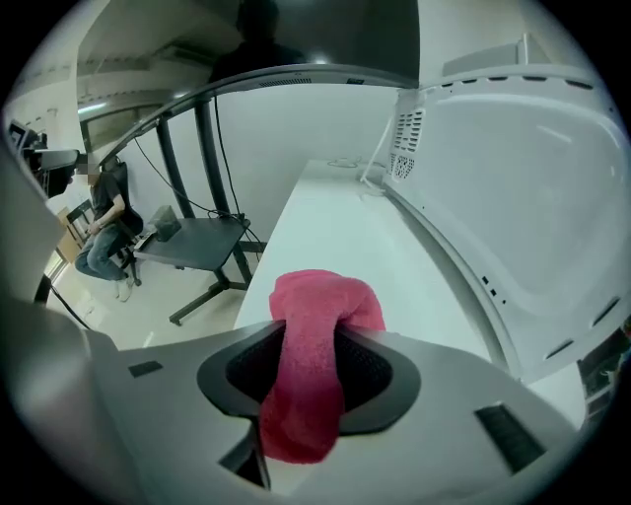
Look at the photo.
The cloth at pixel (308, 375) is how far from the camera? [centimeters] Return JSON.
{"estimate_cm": 7.6}

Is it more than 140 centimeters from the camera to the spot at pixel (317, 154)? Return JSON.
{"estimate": false}

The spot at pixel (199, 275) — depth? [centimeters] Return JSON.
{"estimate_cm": 104.2}

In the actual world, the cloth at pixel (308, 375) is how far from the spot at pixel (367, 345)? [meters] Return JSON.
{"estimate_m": 0.043}

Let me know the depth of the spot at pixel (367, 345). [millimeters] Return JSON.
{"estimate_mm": 66}

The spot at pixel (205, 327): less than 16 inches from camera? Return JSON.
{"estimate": false}

